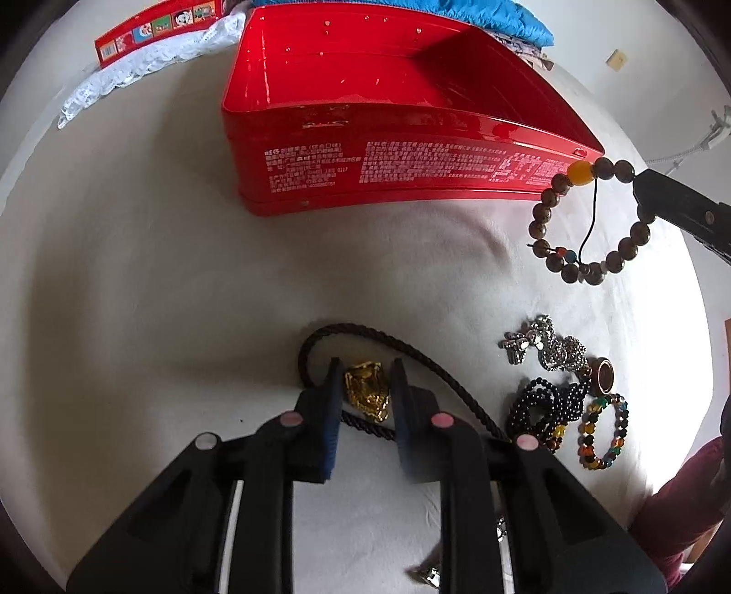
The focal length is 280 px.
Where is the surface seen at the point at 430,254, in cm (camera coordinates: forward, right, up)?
(15.1, 3.5, 2.6)

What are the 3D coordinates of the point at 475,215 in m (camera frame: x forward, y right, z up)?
(0.166, 0.070, 0.055)

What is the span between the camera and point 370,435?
0.388ft

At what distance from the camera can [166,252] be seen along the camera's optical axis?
12.7 cm

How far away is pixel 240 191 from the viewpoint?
0.131m

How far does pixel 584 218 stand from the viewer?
0.639 ft

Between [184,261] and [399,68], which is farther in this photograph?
[399,68]

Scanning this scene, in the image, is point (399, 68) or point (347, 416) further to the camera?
point (399, 68)

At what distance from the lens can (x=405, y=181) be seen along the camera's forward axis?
141 millimetres

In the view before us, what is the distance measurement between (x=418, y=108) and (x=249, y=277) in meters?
0.110

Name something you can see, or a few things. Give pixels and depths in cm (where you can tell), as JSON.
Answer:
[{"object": "multicolour bead bracelet", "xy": [603, 432]}, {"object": "open red tin box", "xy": [402, 151], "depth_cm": 11.8}, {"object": "brown bead bracelet", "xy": [590, 220]}, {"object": "silver chain", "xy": [548, 345]}, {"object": "gold pendant", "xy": [368, 389], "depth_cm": 12.0}, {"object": "dark braided cord", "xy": [413, 354]}]

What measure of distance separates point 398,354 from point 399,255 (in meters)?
0.052

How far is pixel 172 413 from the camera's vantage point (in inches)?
4.11

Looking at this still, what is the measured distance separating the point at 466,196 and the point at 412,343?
0.339ft

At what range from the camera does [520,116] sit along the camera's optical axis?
202 millimetres

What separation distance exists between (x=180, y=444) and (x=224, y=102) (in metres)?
0.154

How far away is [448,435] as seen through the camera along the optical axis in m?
0.071

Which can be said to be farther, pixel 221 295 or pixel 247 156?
pixel 221 295
